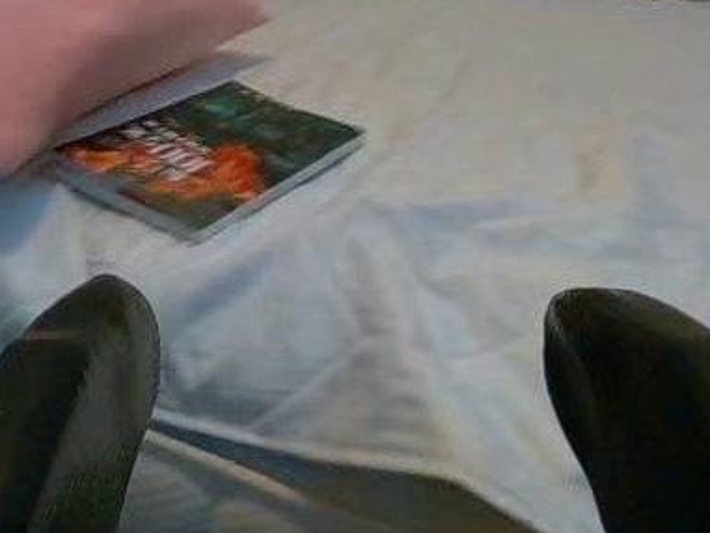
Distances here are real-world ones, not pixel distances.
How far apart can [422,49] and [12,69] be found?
503mm

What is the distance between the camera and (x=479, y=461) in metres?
0.374

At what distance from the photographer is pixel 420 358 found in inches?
16.01

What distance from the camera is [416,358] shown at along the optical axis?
16.01 inches

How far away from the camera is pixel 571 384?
0.100 m

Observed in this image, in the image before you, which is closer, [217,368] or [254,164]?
[217,368]

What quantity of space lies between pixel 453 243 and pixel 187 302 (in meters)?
0.167

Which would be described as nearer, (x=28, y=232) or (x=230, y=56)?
(x=28, y=232)

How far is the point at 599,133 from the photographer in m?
0.669

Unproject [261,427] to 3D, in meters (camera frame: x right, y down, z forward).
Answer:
(-0.052, 0.089, 0.420)

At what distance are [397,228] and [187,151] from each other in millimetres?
170

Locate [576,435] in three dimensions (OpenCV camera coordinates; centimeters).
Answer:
(2.8, 2.1, 9.9)

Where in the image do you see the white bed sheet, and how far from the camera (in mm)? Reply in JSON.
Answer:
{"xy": [593, 194], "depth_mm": 556}

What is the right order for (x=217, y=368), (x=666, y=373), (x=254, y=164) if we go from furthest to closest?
1. (x=254, y=164)
2. (x=217, y=368)
3. (x=666, y=373)

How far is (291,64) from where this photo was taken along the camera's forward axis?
0.772 metres

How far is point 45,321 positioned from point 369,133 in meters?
0.557

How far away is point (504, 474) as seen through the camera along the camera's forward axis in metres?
0.369

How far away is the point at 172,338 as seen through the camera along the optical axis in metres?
0.432
